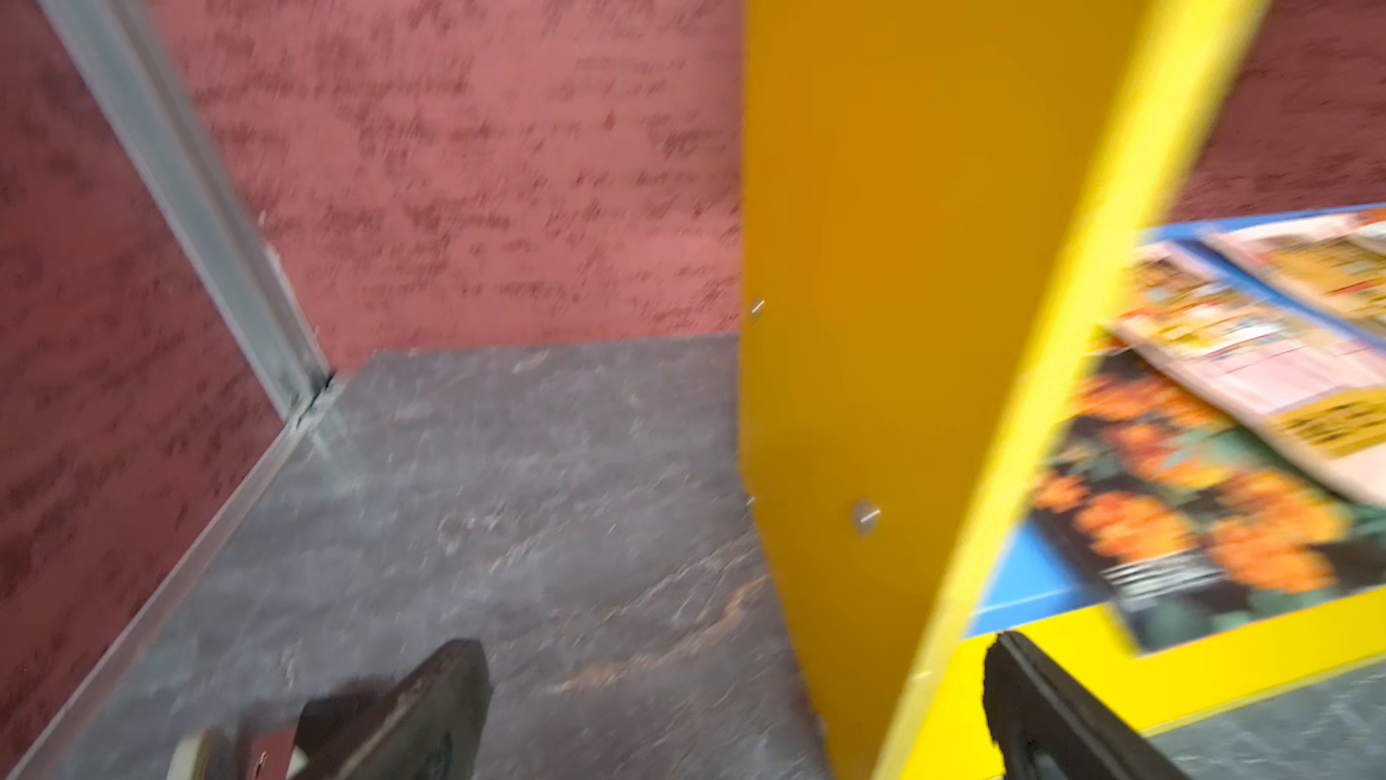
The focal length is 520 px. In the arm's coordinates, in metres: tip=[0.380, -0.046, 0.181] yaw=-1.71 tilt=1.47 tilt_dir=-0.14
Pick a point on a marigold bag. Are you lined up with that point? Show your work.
Marigold bag: pixel (1198, 507)
Going straight down, the gripper lands: below the image
Offset right in the image ≈ 0.140 m
Offset up in the image ≈ 0.056 m
Image right, in the arm's axes = (cos(yaw), sin(yaw)) = (cos(-1.71), sin(-1.71)) = (-0.139, -0.990)
Image up, in the arm's axes = (-sin(yaw), cos(yaw)) = (0.990, -0.139)
Move = offset right * image right + offset up * image up = 0.140 * (-0.139, -0.990) + 0.056 * (0.990, -0.139) = (0.036, -0.146) m
New position = tip + move = (0.380, -0.046) + (0.036, -0.146) = (0.416, -0.192) m
Length of the move = sqrt(0.036^2 + (-0.146)^2) = 0.150 m
Lined up (within 0.02 m)? 0.150 >= 0.02, so no
